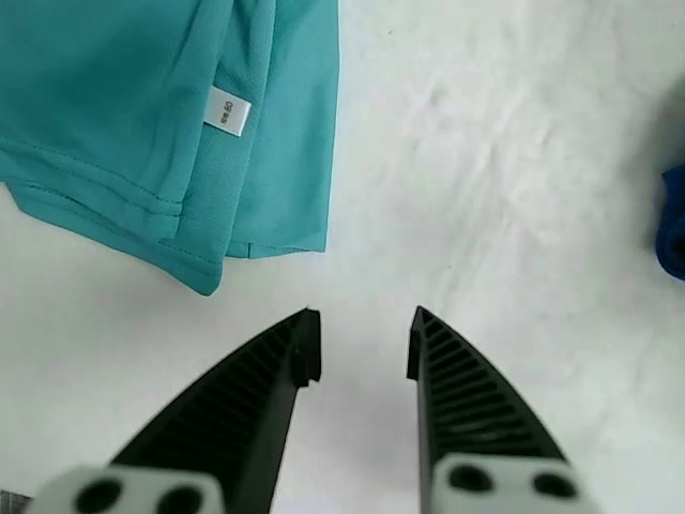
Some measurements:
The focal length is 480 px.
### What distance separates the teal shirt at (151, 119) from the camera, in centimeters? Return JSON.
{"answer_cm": 18.0}

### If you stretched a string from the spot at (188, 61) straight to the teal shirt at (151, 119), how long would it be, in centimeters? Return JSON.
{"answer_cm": 2.6}

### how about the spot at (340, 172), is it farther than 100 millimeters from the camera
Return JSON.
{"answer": true}

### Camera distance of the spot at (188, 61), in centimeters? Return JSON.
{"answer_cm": 16.9}

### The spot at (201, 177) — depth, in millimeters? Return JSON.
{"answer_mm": 186}

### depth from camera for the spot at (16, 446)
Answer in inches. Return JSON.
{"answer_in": 10.6}

